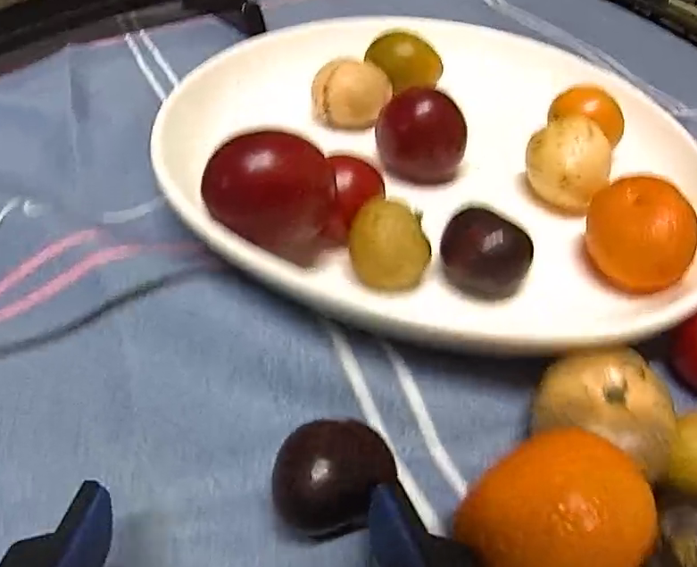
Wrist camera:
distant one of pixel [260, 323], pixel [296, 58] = pixel [296, 58]
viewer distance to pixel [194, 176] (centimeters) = 20.1
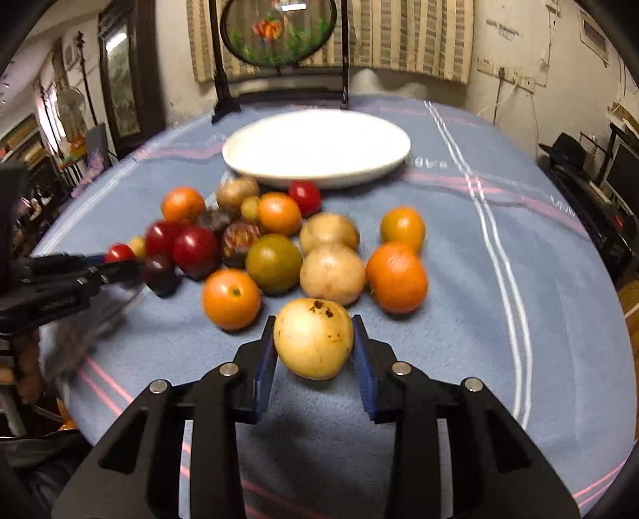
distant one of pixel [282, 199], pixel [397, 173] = pixel [397, 173]
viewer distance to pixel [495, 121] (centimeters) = 81.8
